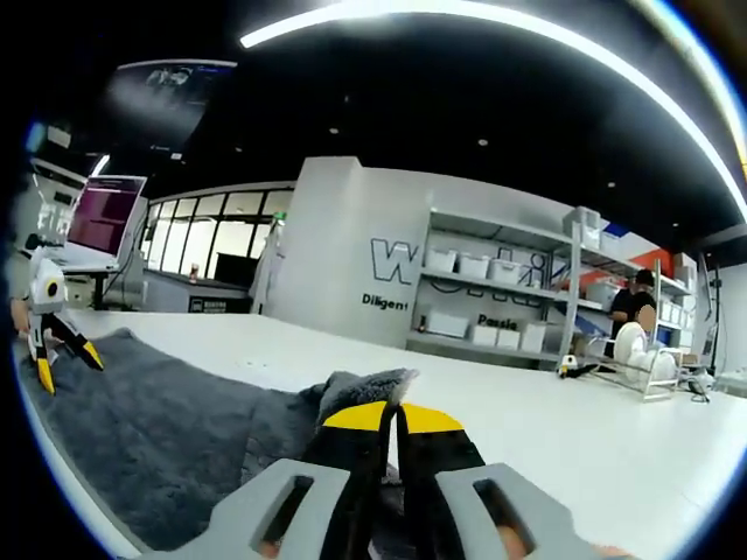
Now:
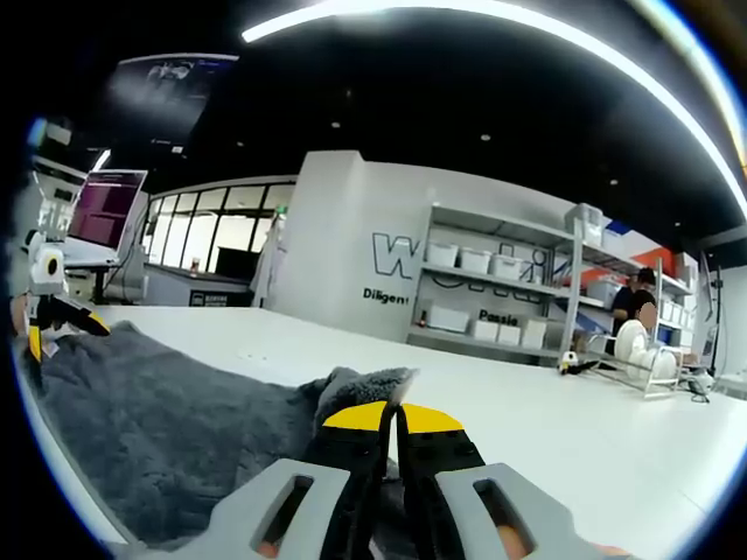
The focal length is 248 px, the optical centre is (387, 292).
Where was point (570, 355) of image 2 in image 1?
[569, 358]
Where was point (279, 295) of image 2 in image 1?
[278, 301]
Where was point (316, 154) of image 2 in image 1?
[315, 160]
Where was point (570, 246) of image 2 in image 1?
[568, 250]
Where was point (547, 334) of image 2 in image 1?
[547, 337]
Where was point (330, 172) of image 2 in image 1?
[329, 177]
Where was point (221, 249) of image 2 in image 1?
[220, 254]
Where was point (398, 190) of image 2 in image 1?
[396, 196]
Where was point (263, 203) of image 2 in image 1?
[261, 209]
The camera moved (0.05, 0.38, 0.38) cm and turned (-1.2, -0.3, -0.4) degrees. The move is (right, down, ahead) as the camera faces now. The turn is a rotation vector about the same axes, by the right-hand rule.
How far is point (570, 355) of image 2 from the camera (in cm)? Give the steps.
Same point in image 1: (569, 358)
Lens distortion: too large to triangulate
Depth ≈ 82.5 cm
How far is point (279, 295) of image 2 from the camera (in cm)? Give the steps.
Same point in image 1: (278, 301)
Lens distortion: too large to triangulate
Depth ≈ 268.7 cm
